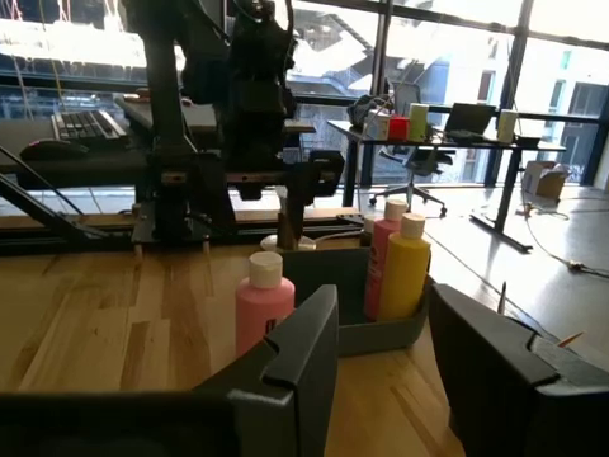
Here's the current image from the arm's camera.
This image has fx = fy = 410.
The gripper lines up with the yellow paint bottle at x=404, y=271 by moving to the right.
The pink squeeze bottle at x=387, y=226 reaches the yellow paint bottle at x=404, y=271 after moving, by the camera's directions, 1.6 cm right, 5.1 cm down and 3.4 cm back.
